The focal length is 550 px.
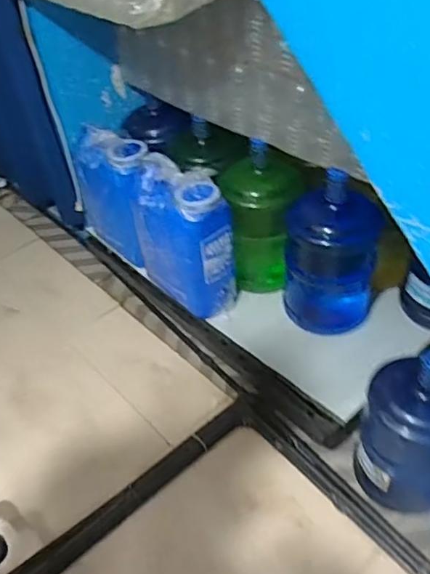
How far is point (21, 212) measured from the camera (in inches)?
102.82

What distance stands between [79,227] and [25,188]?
441 millimetres

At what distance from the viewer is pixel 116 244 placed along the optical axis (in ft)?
6.40

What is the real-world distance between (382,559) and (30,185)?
2.07 meters

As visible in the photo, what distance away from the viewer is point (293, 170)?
1674 mm

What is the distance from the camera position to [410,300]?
1.66 metres

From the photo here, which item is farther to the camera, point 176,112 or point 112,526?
point 176,112

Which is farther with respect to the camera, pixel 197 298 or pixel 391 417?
pixel 197 298

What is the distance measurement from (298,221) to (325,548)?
867 mm

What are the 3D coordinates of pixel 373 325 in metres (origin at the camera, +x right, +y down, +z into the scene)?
(0.490, 0.118, 1.681)

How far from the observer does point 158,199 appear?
159.8 cm

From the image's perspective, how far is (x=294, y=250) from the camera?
1.55 metres

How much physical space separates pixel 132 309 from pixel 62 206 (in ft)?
1.68

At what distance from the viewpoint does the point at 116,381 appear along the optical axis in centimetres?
186.5

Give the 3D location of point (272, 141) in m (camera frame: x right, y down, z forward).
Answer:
(0.162, -0.408, 1.551)

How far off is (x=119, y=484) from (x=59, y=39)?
1.40m

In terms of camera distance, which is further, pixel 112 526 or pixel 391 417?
pixel 112 526

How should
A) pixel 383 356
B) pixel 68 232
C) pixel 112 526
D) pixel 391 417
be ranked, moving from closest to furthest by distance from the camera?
pixel 391 417
pixel 112 526
pixel 383 356
pixel 68 232

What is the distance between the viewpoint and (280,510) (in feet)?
4.82

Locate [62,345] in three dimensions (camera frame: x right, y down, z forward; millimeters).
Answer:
(-555, 212, 1970)

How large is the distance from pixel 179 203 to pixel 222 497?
82.3 centimetres

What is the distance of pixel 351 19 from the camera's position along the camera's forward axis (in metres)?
0.76

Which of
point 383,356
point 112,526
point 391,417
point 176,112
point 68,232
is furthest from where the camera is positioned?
point 68,232
